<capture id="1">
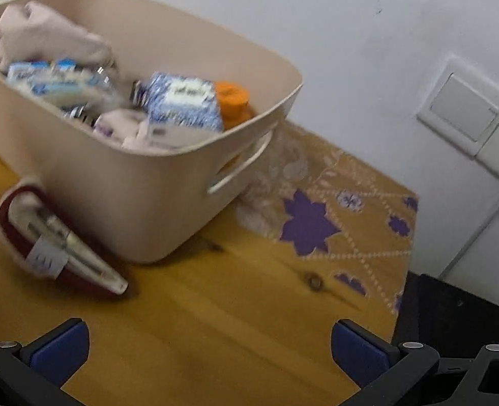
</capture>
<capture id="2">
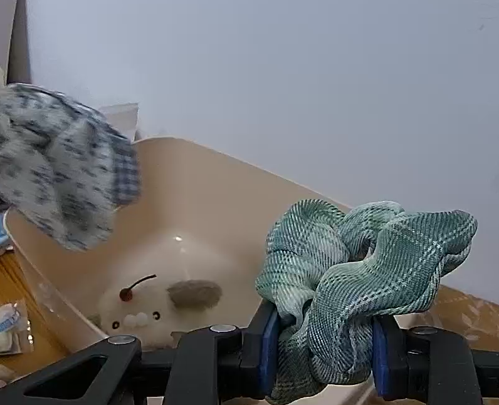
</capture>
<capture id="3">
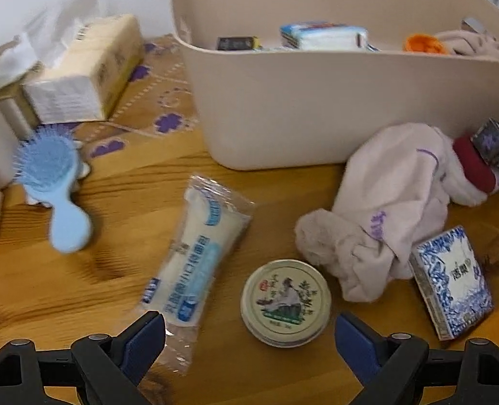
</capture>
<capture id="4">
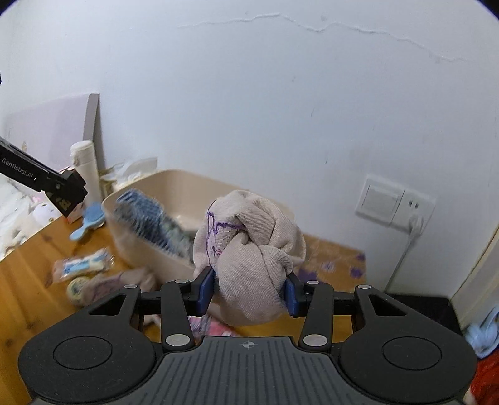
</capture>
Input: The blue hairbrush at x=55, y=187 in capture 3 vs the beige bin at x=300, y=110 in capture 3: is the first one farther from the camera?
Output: yes
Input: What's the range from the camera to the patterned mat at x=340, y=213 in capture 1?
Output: roughly 38.1 centimetres
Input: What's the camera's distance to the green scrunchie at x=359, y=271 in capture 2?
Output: roughly 11.6 centimetres
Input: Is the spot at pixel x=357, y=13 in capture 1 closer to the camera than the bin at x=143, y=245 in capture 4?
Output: no
